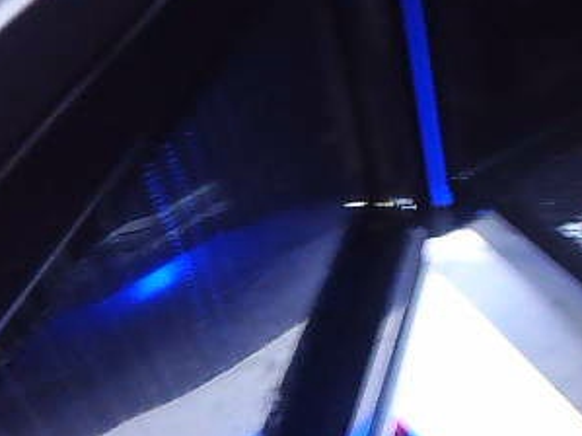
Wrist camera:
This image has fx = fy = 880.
**Question:** What depth would a depth sensor at the camera report for the spot at pixel [551, 197]? Reply in plain English.
**Answer:** It's roughly 404 millimetres from the lens.

**Question:** the depth at the spot at pixel [464, 111]? Reply in plain English.
**Answer:** That's 398 millimetres.

**Question:** Say whether the spot at pixel [532, 343] is located less than 300 millimetres from the camera that shot this. Reply YES or NO.
**Answer:** NO.

**Question:** What depth does the camera see the spot at pixel [454, 333] at? Reply in plain English.
**Answer:** About 394 millimetres.

**Question:** Give an estimate of the distance between the spot at pixel [551, 197] and the spot at pixel [464, 111]. Reply in plain English.
**Answer:** Roughly 58 millimetres in a straight line.

